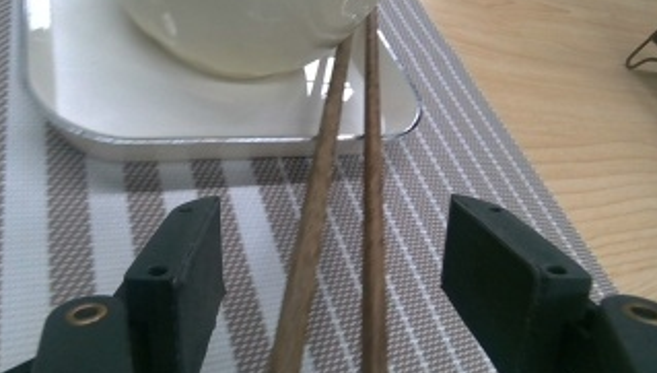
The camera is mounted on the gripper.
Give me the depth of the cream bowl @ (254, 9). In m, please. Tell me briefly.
The camera sees the cream bowl @ (254, 9) at a depth of 0.139 m.
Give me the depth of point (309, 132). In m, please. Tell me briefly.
The camera sees point (309, 132) at a depth of 0.188 m.
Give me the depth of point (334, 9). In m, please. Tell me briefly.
The camera sees point (334, 9) at a depth of 0.148 m.
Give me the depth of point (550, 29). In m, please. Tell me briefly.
The camera sees point (550, 29) at a depth of 0.370 m.
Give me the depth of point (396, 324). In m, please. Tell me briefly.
The camera sees point (396, 324) at a depth of 0.150 m.
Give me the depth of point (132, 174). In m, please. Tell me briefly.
The camera sees point (132, 174) at a depth of 0.144 m.
